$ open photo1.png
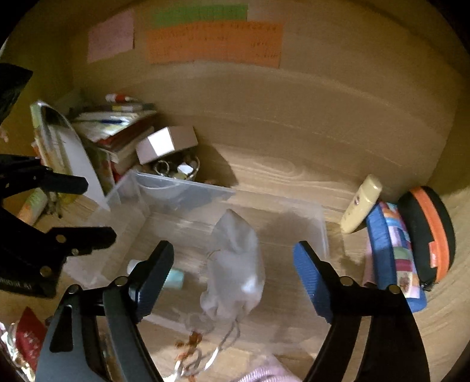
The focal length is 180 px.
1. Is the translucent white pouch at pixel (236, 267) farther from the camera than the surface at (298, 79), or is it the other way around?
The surface at (298, 79)
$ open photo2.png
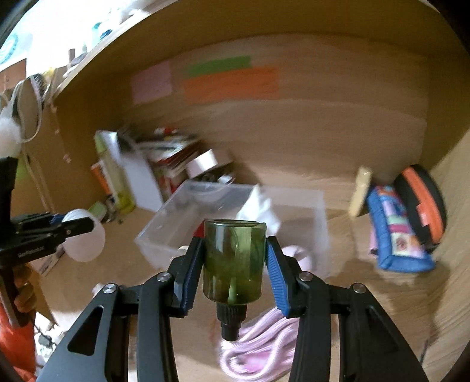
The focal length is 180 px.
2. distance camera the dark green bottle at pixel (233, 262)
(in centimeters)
9.2 cm
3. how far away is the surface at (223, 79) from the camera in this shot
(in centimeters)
32.0 cm
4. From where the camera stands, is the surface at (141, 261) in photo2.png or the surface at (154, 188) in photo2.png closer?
The surface at (141, 261) in photo2.png
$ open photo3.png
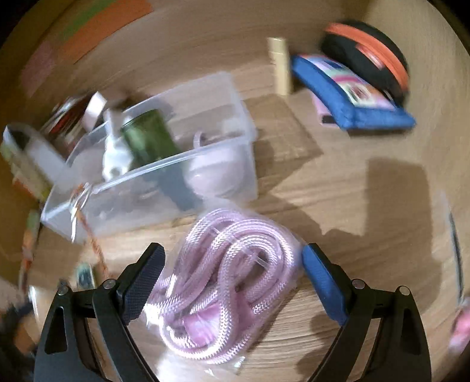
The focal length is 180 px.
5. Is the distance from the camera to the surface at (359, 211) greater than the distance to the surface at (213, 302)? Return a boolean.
True
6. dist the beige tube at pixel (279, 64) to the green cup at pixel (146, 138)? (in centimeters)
22.4 cm
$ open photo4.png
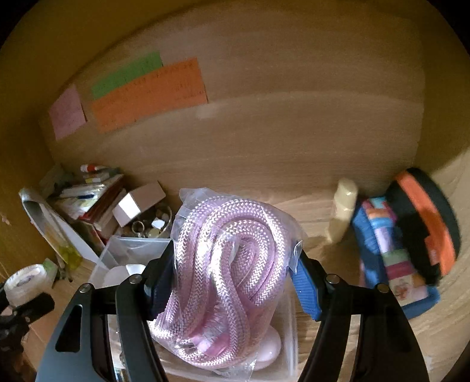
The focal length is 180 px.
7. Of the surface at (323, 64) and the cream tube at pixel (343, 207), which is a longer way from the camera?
The cream tube at pixel (343, 207)
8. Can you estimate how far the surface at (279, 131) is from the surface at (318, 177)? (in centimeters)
9.0 cm
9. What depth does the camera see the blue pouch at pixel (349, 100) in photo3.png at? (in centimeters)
14.3 cm
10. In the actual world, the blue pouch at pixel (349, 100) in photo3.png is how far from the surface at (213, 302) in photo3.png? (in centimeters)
21.0 cm
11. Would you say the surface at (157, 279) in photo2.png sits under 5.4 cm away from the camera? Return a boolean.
False
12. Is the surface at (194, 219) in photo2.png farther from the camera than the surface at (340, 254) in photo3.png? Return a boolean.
True
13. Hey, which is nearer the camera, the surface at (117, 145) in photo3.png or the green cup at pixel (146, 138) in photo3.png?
The green cup at pixel (146, 138) in photo3.png
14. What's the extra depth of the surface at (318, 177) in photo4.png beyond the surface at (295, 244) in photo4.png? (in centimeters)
14.7 cm
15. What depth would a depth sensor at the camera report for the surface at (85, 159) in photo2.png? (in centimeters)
37.3 cm
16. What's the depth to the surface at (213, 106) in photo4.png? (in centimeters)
21.2 cm
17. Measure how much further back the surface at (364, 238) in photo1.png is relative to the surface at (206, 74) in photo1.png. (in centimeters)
3.4 cm
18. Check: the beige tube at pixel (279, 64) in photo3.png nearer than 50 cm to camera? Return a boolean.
True
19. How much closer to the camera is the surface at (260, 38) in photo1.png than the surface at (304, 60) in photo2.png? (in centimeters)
7.4 cm
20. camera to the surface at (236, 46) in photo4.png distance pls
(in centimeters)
16.2 cm
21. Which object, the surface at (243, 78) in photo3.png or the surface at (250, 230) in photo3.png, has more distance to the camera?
The surface at (243, 78) in photo3.png
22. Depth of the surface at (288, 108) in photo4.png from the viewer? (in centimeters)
19.9 cm
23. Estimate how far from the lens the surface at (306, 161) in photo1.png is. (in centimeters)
26.9 cm
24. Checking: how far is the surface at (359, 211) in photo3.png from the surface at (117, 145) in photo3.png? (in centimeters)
23.6 cm
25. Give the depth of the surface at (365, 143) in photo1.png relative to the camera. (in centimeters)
21.7 cm
